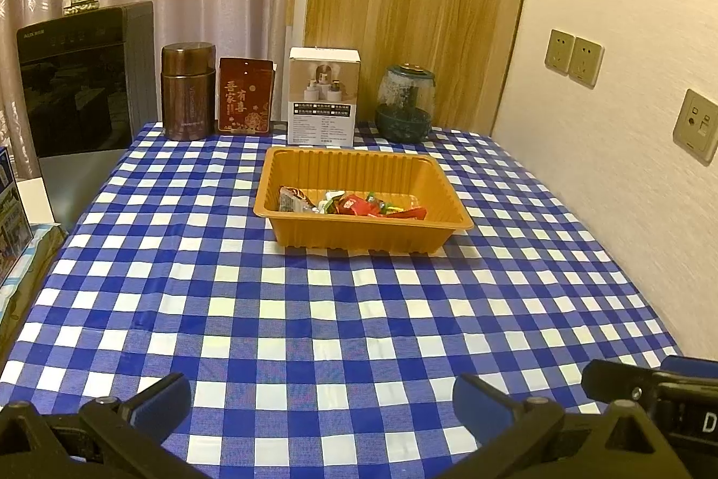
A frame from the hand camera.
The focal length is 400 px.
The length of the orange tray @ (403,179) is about 27 cm.
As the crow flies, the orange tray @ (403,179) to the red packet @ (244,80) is 37 cm.
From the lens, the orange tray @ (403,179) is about 64 cm away.
